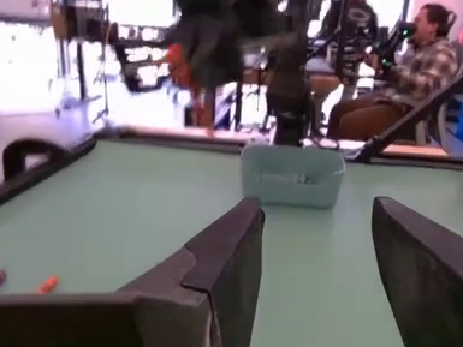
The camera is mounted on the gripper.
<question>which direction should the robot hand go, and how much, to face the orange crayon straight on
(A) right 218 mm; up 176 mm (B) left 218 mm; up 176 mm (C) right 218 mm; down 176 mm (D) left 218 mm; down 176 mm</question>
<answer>D</answer>
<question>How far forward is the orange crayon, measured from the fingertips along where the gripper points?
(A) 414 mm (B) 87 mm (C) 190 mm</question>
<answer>C</answer>
